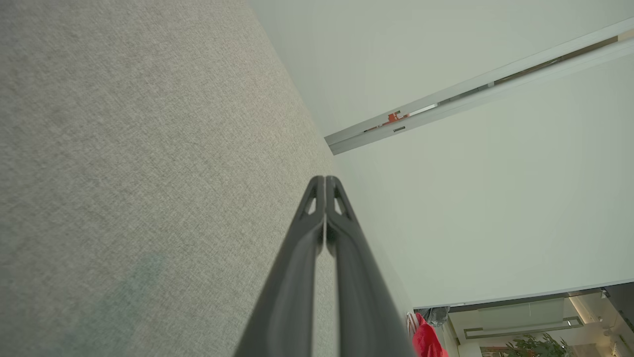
Is the spot at pixel (354, 144) more in the foreground than the garment at (426, 339)? Answer: no
Depth ordering question: the spot at pixel (231, 238) in front of the spot at pixel (422, 163) relative to the camera? Answer: yes
Compared with the spot at pixel (342, 130), is the spot at pixel (88, 95) farther from the camera? Answer: no
Which is the more distant of the spot at pixel (110, 198) and the spot at pixel (455, 280)? Answer: the spot at pixel (455, 280)
Please determine how far apart the garment at (426, 339) and the spot at pixel (110, 198) are. Answer: ~60.6cm
